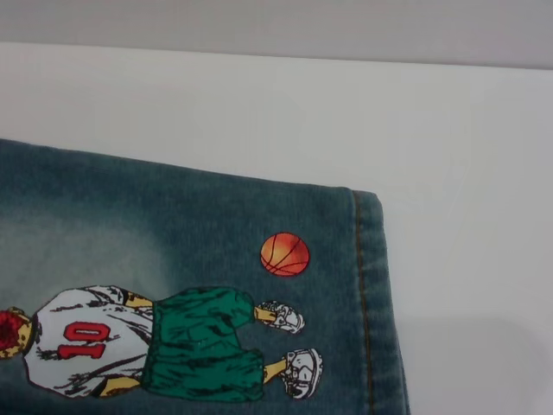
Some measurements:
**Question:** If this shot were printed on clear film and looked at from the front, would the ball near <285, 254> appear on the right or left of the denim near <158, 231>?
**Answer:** right

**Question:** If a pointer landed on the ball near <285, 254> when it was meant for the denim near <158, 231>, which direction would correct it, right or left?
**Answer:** left

